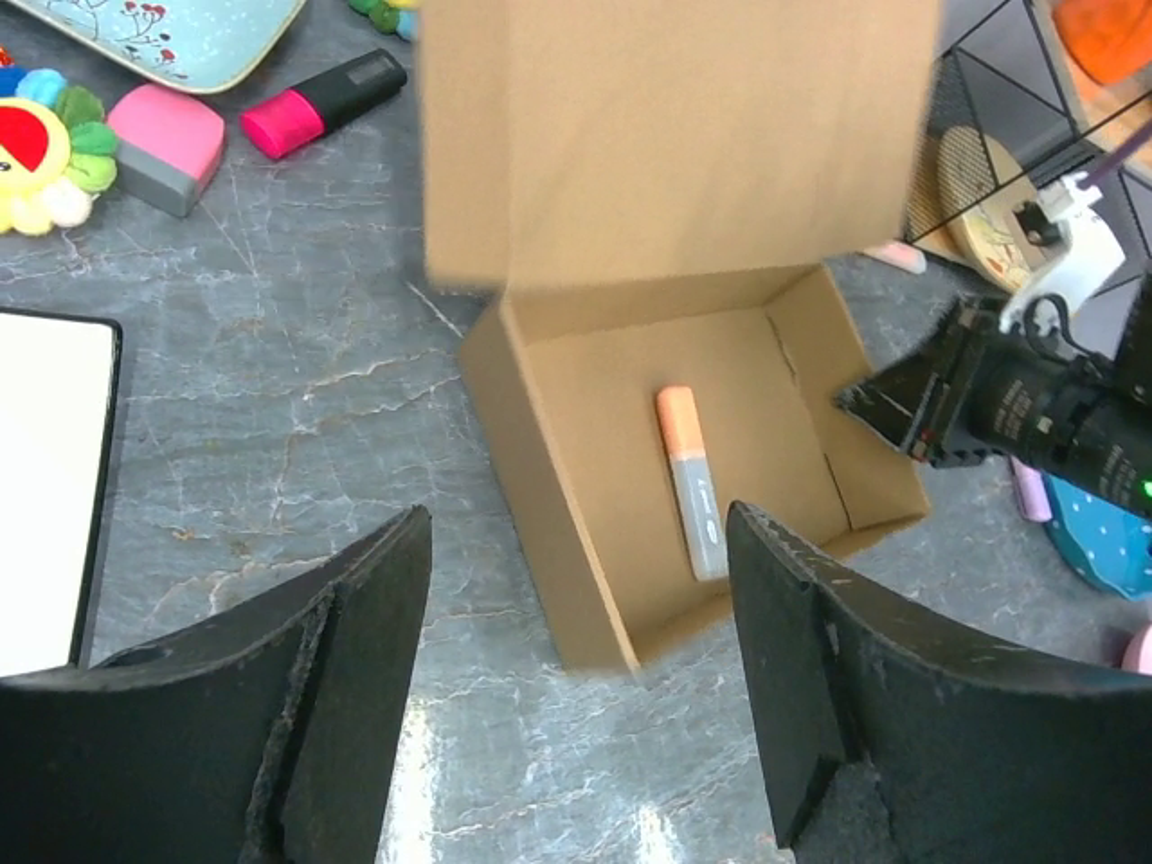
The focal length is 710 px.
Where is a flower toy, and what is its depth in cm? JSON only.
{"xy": [58, 144], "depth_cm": 28.5}
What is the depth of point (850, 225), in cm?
45.6
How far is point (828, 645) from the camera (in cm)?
8.8
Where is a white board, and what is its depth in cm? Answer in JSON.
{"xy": [58, 360], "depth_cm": 27.0}
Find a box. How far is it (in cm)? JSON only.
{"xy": [681, 269], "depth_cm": 38.5}
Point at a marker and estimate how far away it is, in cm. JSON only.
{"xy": [677, 414], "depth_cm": 42.5}
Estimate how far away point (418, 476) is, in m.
0.351
